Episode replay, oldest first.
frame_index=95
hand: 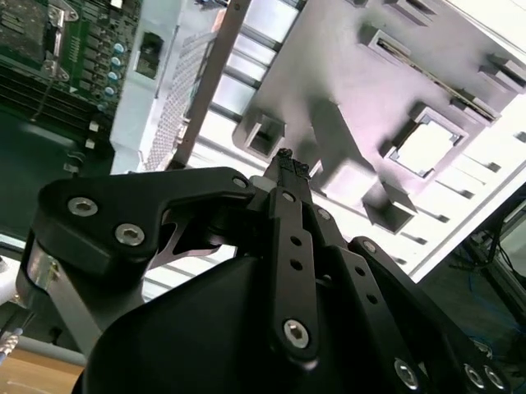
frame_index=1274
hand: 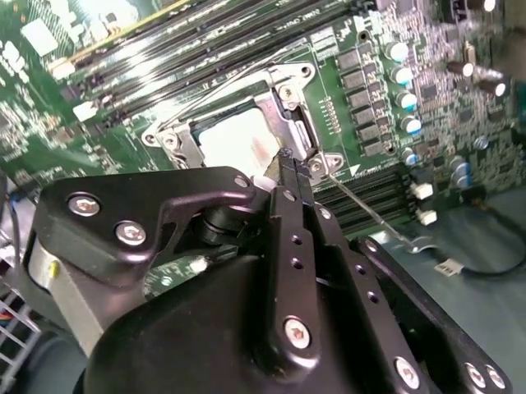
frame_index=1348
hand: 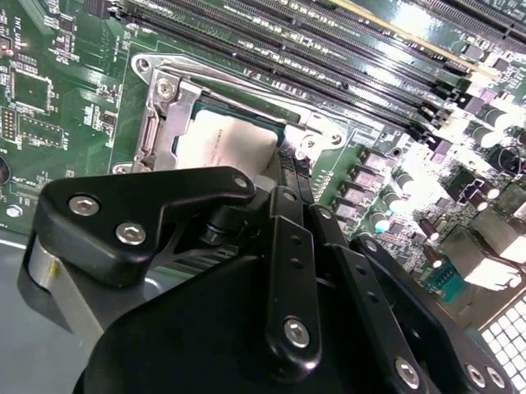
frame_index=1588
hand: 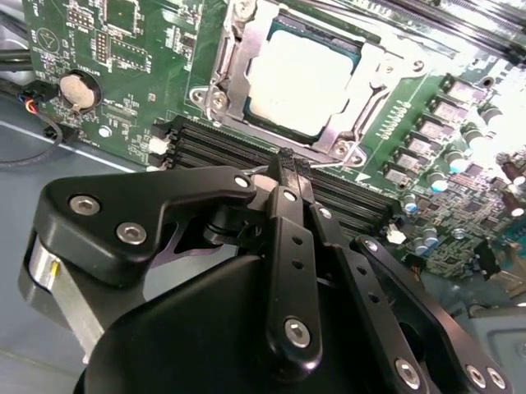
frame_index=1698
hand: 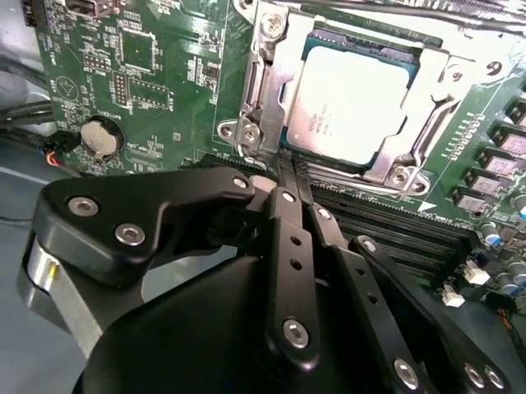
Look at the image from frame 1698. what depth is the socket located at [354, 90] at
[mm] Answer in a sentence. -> The range from the camera to the socket located at [354, 90] is 125 mm.
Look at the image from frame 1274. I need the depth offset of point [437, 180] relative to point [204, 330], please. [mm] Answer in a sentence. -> Along the optical axis, point [437, 180] lies beyond point [204, 330] by 140 mm.
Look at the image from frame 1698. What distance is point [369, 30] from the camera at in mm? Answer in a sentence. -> From where the picture was taken, point [369, 30] is about 115 mm away.
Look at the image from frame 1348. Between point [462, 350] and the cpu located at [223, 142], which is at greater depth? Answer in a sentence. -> As for point [462, 350] and the cpu located at [223, 142], the farther away is the cpu located at [223, 142].
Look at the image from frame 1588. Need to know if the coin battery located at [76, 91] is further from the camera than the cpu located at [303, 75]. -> yep
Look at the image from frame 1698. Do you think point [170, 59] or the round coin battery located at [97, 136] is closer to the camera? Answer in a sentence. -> Of the two, point [170, 59] and the round coin battery located at [97, 136], the one nearest the camera is point [170, 59].
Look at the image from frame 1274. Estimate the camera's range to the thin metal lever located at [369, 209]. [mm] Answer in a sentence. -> In camera coordinates, the thin metal lever located at [369, 209] has a depth of 206 mm.
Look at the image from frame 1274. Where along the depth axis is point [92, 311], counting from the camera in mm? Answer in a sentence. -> By my estimate, point [92, 311] is 63 mm from the camera.
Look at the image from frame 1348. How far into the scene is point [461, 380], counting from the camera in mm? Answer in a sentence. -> The camera sees point [461, 380] at a depth of 74 mm.
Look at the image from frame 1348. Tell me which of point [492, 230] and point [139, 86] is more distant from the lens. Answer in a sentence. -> Comparing point [492, 230] with point [139, 86], the object at greater depth is point [492, 230].
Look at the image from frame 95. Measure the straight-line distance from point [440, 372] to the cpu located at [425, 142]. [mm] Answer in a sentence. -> The cpu located at [425, 142] lies at a distance from point [440, 372] of about 286 mm.
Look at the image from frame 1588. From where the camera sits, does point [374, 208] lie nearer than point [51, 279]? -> nope
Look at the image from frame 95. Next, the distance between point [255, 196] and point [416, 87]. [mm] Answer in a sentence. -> Measured in 3D, the distance from point [255, 196] to point [416, 87] is 260 mm.
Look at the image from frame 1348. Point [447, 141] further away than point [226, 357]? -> yep
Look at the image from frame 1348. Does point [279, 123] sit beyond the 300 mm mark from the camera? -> nope
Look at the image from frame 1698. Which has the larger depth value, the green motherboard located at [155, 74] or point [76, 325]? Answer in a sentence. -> Of the green motherboard located at [155, 74] and point [76, 325], the more remote from the camera is the green motherboard located at [155, 74].
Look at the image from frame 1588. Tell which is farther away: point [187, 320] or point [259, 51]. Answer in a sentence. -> Comparing point [187, 320] with point [259, 51], the object at greater depth is point [259, 51].
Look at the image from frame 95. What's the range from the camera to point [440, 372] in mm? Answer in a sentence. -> The distance between the lens and point [440, 372] is 80 mm.
